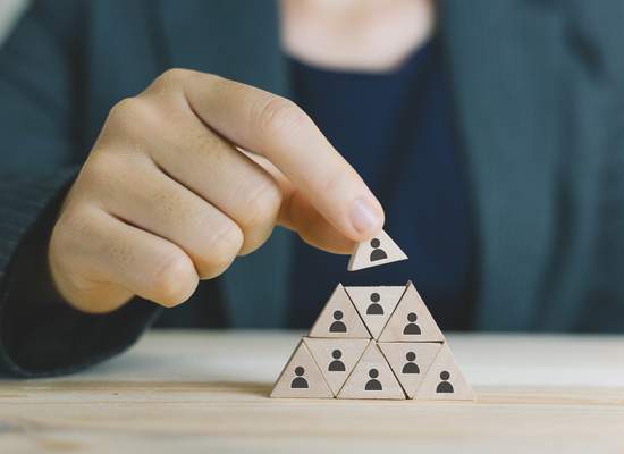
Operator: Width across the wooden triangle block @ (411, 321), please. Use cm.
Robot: 2.3 cm
